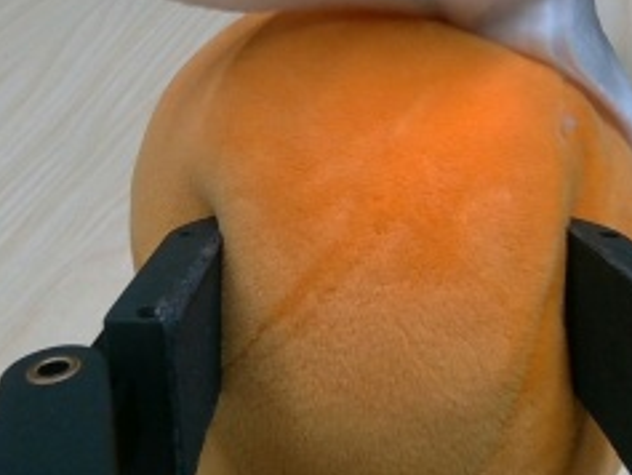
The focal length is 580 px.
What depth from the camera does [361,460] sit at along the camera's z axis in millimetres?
75

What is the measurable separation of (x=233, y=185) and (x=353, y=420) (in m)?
0.038

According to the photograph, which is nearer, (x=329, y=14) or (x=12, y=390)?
(x=12, y=390)

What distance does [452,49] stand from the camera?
107 mm

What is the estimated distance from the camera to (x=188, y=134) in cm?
9.8

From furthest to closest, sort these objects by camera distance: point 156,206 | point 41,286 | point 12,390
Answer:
point 41,286
point 156,206
point 12,390

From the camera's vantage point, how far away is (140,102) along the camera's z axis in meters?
0.284

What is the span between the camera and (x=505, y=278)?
0.077 metres

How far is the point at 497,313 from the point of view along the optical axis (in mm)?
76

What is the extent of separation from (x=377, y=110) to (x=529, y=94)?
0.033 meters

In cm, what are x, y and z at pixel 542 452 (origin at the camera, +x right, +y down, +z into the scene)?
(3.1, 2.9, 7.8)

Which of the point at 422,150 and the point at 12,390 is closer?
the point at 12,390

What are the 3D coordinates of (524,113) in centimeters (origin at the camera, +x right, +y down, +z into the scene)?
(3.2, -1.9, 8.7)

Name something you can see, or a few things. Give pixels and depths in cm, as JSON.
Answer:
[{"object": "orange plush ball", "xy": [388, 286], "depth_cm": 7.7}]

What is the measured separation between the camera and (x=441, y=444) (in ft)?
0.241

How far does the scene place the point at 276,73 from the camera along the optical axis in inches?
3.67

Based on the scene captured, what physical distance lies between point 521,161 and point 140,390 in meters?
0.059

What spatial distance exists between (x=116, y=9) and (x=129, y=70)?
0.080 meters
